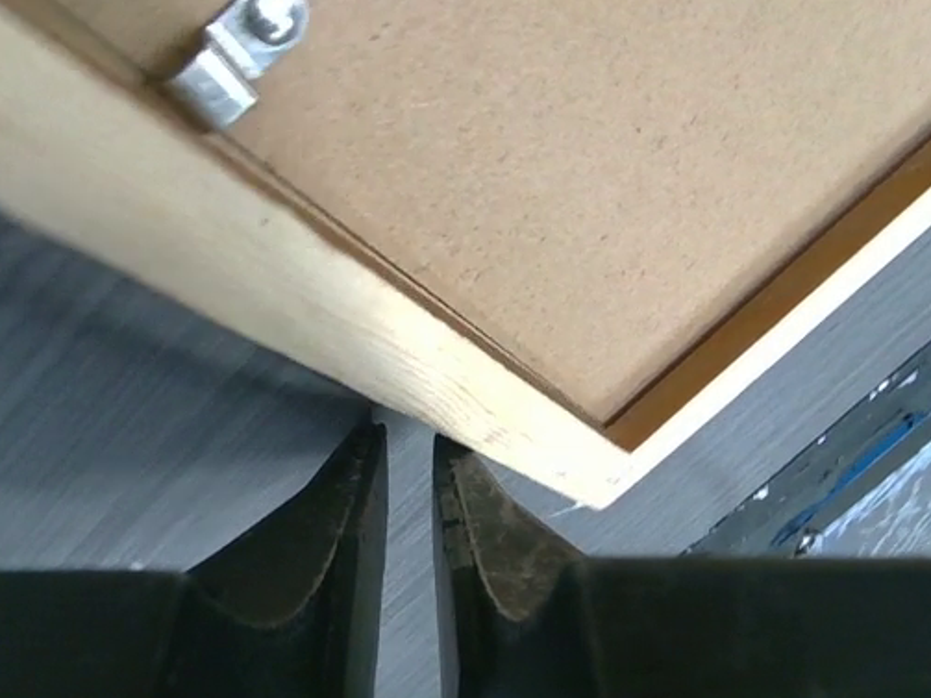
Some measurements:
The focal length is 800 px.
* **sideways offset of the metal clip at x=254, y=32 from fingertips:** 0.6 inches to the left
